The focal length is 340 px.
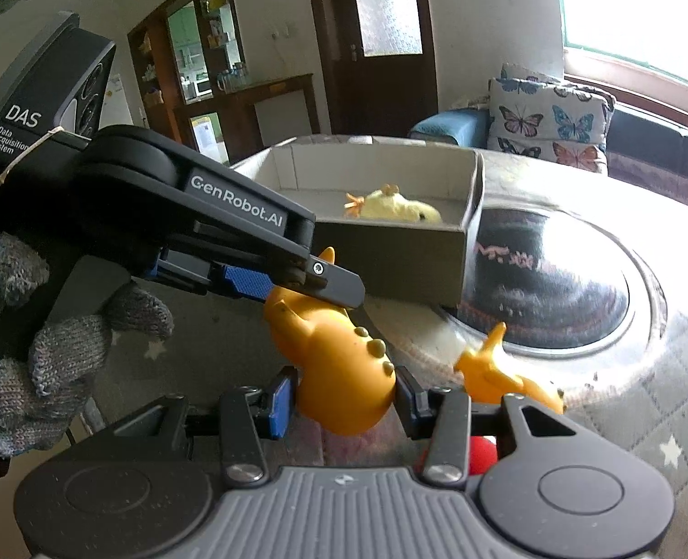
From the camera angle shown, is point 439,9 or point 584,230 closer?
point 584,230

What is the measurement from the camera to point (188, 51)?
324.0cm

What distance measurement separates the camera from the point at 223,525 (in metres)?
0.04

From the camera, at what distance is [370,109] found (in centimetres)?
226.8

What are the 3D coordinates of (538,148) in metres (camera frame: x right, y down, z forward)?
(0.875, -0.599, 1.259)

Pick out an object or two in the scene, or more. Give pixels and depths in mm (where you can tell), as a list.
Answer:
- round dark glass inset (549, 287)
- orange rubber dinosaur (340, 369): 120 mm
- butterfly cushion (549, 119): 1201 mm
- red ball (481, 451)

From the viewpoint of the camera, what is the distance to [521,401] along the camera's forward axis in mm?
81

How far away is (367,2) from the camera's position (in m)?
1.86

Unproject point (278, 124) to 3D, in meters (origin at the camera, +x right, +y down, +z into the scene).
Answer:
(-0.540, -1.289, 2.577)

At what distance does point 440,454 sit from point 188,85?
15.742ft

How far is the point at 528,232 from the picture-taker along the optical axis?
1.084ft

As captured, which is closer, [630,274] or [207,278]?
[207,278]

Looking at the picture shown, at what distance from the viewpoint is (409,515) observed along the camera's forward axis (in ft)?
0.14

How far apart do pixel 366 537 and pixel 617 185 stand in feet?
2.04

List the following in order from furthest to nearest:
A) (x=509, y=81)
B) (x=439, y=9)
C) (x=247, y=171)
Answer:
1. (x=439, y=9)
2. (x=509, y=81)
3. (x=247, y=171)

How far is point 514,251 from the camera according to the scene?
0.31 metres

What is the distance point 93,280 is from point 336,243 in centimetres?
17.6

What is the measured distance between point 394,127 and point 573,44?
150.6 centimetres
